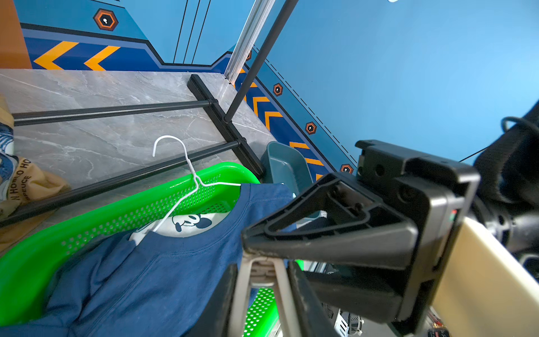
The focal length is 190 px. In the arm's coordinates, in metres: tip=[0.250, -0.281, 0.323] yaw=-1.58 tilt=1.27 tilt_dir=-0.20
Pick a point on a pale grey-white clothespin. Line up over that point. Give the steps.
Pale grey-white clothespin: at (260, 280)
Spot straight below the gripper: (264, 272)
Error right in the picture ~ -0.002 m
Error up in the picture ~ -0.003 m
Picture right, in the arm's axes = (cos(yaw), sin(yaw)) = (cos(-1.58), sin(-1.58)) = (-0.009, -1.000)
Picture up, in the arm's axes = (-sin(yaw), cos(yaw)) = (1.000, -0.009)
Move = error right * picture right + error up * picture up = -0.002 * (-0.009, -1.000) + (-0.003) * (1.000, -0.009) = (-0.003, 0.002) m
Goal = tip + move = (0.250, -0.281) + (-0.003, 0.002) = (0.247, -0.279) m
Distance to move = sqrt((-0.003)**2 + 0.002**2) = 0.004 m
Lined up before moving (within 0.02 m)? 0.004 < 0.02, so yes
